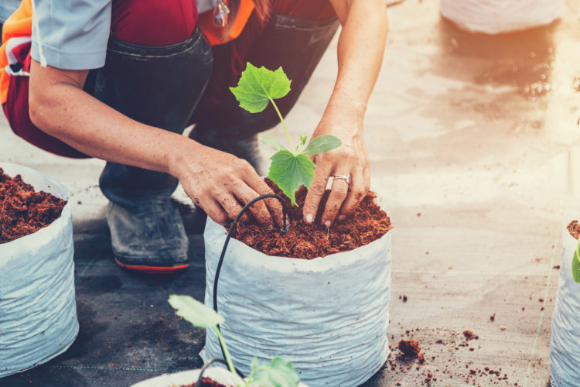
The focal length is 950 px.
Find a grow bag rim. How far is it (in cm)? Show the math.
Pixel: (302, 261)
Endpoints: (203, 238), (387, 248)
Span in the image = √((387 − 203)² + (248 − 238)²) = 184 px
Physical span ≈ 25.7 cm
Depth = focal length × physical span / span in the image = 950 × 25.7 / 184 = 132.7 cm
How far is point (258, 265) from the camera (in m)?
1.334
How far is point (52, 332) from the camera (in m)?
1.489
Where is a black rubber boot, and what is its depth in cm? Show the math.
Pixel: (162, 107)
Endpoints: (143, 270), (155, 47)
Span in the image = √((155 − 143)² + (270 − 47)²) = 223 px
Physical span ≈ 38.9 cm
Depth = focal length × physical span / span in the image = 950 × 38.9 / 223 = 165.7 cm
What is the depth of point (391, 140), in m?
2.201
